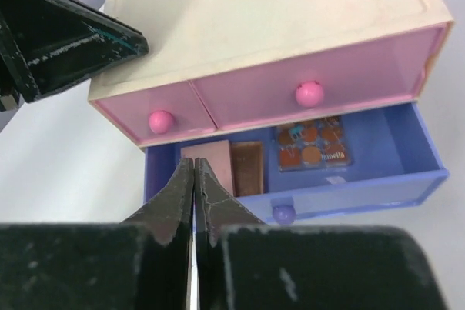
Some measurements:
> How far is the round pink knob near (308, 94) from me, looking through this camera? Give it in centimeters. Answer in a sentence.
The range from the camera to the round pink knob near (308, 94) is 23 cm.
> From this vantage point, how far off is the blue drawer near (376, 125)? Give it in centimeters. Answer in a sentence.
The camera is separated from the blue drawer near (376, 125) by 33 cm.
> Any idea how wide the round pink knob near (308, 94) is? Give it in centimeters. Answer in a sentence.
The real width of the round pink knob near (308, 94) is roughly 2 cm.
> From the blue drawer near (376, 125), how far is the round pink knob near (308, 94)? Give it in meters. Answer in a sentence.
The estimated distance from the round pink knob near (308, 94) to the blue drawer near (376, 125) is 0.14 m.
